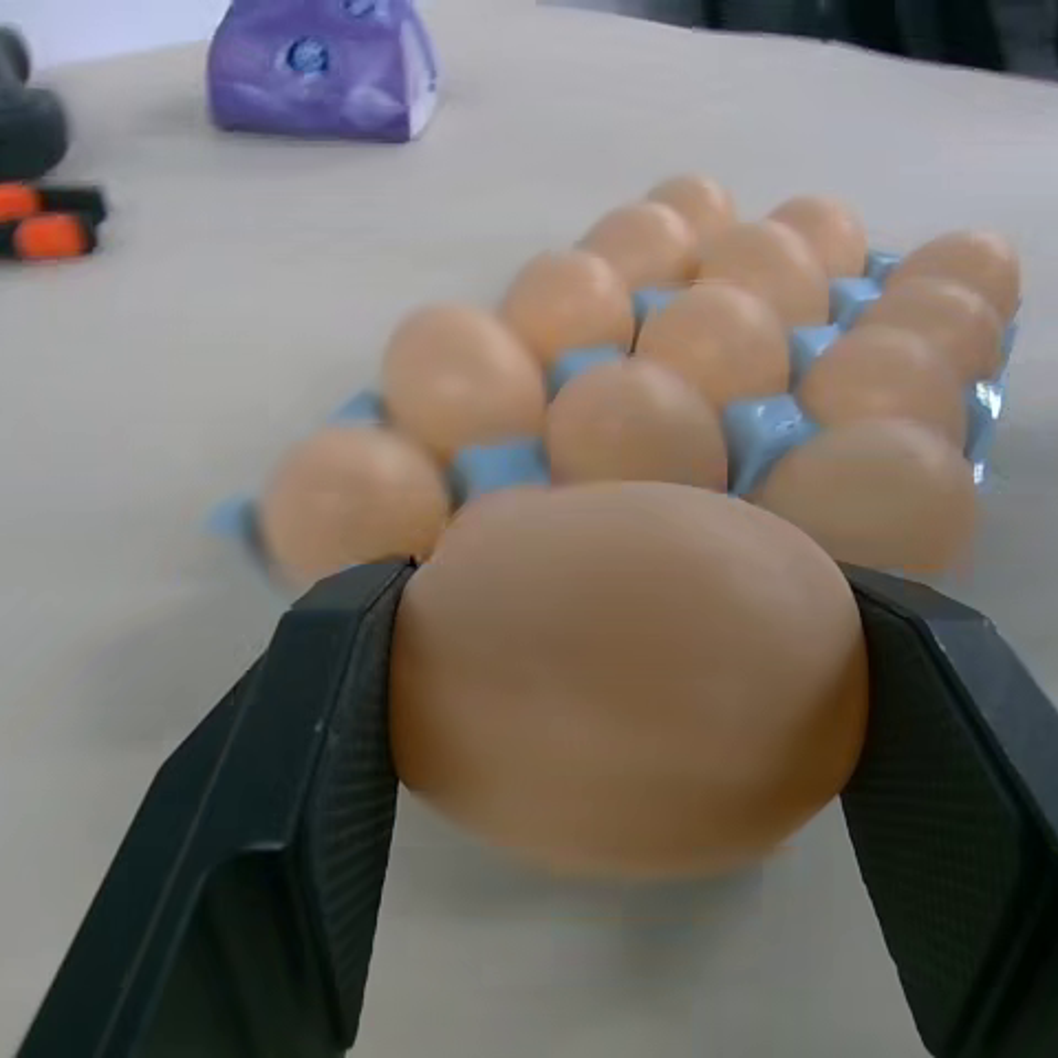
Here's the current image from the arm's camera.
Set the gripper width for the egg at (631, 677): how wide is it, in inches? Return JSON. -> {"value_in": 1.8}
